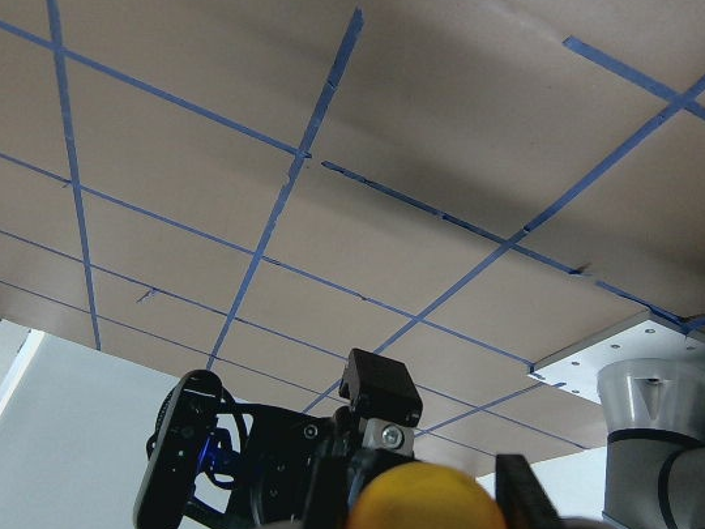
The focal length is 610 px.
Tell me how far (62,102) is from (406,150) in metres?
0.36

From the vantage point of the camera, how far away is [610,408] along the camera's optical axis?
78.0 centimetres

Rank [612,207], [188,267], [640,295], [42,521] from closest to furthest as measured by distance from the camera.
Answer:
[612,207]
[640,295]
[188,267]
[42,521]

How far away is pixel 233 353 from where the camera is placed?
1.18 meters

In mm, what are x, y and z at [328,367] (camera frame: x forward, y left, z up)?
(1111, 44, -189)

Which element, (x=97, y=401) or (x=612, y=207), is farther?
(x=97, y=401)

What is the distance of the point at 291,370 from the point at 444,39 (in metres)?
0.83

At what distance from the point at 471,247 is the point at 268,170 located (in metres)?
0.24

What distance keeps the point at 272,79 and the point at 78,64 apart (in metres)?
0.19

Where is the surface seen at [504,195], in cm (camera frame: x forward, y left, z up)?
(58.3, -14.7, 6.7)

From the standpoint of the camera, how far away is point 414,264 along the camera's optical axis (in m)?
0.73

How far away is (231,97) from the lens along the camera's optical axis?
564 millimetres

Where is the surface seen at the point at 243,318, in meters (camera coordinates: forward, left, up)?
(1.008, 0.179, -0.088)

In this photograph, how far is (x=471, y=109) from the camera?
50.2 cm

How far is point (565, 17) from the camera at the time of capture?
41.1 centimetres

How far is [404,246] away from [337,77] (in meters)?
0.25

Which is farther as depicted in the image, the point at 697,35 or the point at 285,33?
the point at 285,33

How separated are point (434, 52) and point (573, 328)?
1.470 ft

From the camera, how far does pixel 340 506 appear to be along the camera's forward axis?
0.432 ft

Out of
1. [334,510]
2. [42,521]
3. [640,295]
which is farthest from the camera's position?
[42,521]

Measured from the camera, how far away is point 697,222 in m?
0.55

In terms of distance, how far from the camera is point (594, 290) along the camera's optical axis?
0.68 metres

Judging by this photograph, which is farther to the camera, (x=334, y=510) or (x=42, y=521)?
(x=42, y=521)
